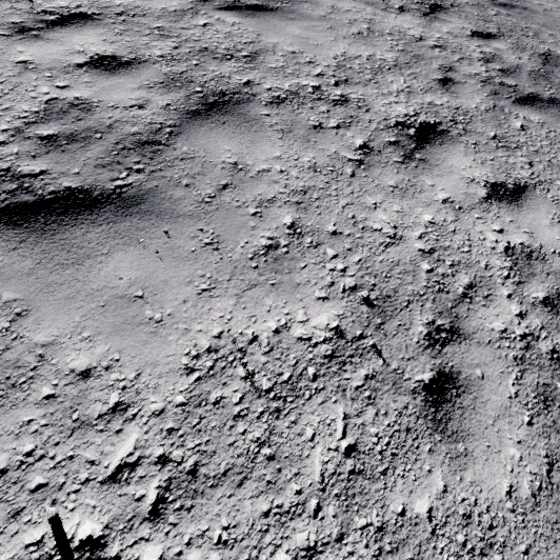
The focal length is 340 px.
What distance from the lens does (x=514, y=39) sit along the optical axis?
5526mm

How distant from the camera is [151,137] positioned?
2.88 metres

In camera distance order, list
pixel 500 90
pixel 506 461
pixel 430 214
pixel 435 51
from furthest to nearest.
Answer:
1. pixel 435 51
2. pixel 500 90
3. pixel 430 214
4. pixel 506 461

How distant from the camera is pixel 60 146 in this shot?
2.68 meters

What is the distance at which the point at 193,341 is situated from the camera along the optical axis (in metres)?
2.04

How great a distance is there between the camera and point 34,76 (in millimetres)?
3077

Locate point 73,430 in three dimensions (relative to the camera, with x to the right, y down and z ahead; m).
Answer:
(-1.01, 0.73, 1.75)

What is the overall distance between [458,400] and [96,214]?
268 cm

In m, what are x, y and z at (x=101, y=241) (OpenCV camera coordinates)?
(-1.19, -0.26, 2.30)

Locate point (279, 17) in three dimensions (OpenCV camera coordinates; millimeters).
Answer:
(0, -3659, 4525)

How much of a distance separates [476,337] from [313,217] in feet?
4.78

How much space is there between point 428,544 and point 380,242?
6.05 feet

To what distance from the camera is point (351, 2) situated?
5238mm

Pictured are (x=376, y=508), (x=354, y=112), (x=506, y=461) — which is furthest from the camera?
(x=354, y=112)

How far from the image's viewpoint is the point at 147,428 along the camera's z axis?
1.78 metres

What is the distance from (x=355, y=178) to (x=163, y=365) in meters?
2.18

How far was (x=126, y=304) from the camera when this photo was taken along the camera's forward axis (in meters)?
2.10

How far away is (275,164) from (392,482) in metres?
2.44

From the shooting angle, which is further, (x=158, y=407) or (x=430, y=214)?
(x=430, y=214)

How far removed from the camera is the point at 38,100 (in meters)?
2.92

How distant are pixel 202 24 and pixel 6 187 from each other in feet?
10.4

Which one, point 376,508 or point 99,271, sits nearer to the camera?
point 376,508
